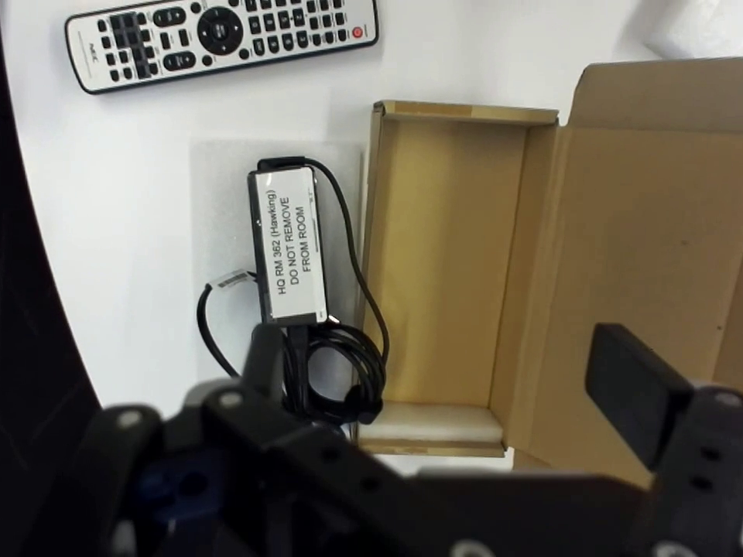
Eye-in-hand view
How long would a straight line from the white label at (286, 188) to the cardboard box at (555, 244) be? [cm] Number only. 19.0
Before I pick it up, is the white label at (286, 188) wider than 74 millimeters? No.
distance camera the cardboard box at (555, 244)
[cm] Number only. 39.1
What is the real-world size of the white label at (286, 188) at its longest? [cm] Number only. 10.2
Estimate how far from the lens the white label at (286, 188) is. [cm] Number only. 39.9
